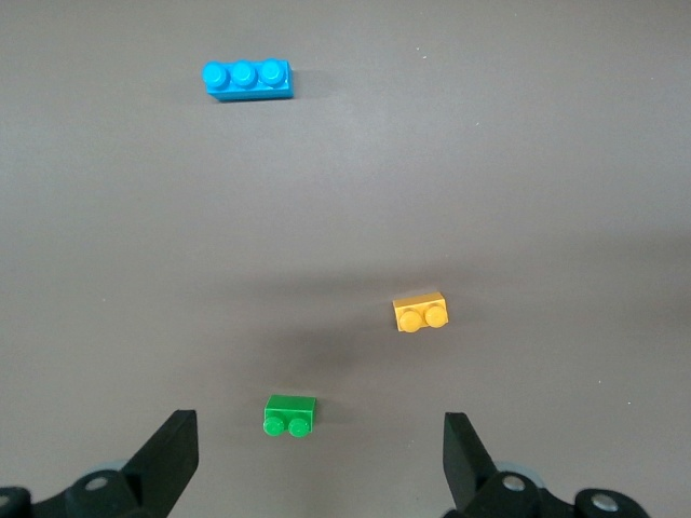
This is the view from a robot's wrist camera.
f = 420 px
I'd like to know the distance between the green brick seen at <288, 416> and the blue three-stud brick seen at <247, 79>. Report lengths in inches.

16.2 inches

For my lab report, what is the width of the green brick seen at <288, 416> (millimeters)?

66 millimeters

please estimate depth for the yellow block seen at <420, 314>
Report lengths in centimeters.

50.8 centimeters

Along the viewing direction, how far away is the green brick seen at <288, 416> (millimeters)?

540 millimeters

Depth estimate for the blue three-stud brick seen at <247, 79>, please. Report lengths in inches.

18.2 inches

